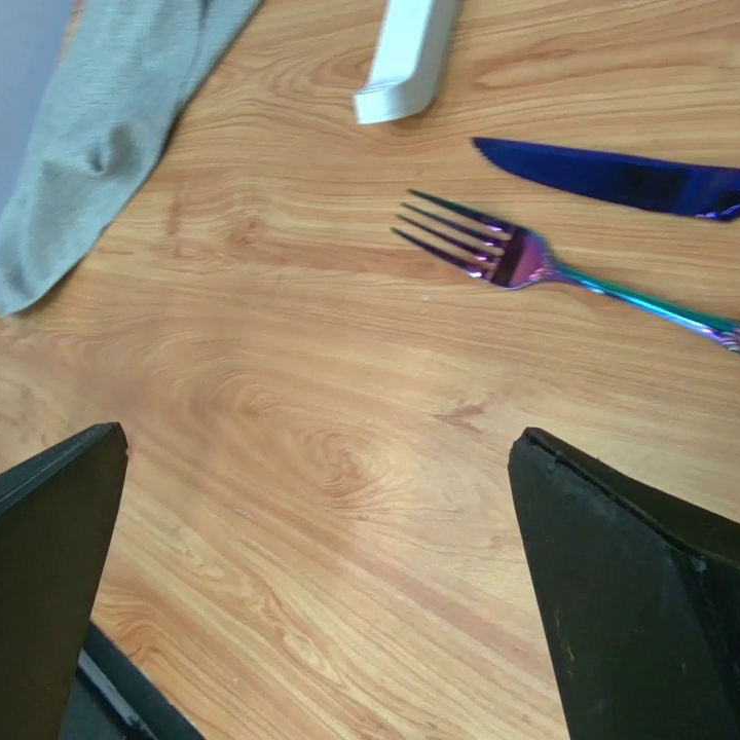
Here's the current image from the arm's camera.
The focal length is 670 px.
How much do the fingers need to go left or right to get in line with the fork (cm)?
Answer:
right: 8.1cm
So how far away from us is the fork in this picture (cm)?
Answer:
approximately 28.3cm
